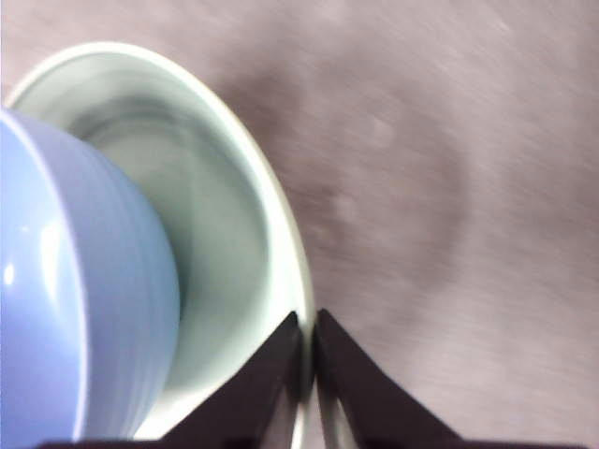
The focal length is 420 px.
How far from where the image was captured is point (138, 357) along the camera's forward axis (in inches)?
4.52

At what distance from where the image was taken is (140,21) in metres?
0.224

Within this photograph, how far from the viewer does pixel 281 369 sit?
0.087 meters

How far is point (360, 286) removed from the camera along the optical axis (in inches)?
7.51

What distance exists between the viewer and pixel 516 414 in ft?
0.545

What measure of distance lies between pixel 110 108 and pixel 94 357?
10.4cm

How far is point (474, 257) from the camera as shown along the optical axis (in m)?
0.174

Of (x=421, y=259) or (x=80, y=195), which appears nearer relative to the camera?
(x=80, y=195)

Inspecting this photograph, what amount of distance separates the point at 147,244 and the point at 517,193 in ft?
0.457

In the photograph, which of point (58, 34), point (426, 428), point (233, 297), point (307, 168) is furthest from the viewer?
point (58, 34)

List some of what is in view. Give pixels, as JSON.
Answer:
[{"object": "bowl", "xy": [76, 300]}]

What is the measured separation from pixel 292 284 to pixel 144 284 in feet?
0.137

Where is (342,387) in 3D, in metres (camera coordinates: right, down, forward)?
(0.007, 0.031, 0.081)

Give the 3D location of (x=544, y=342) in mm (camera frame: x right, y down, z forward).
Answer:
(92, 47, 164)

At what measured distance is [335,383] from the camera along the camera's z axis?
0.277 ft

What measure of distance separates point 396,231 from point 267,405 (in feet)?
0.402

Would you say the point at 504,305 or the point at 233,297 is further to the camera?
the point at 504,305

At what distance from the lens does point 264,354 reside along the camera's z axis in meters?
0.094
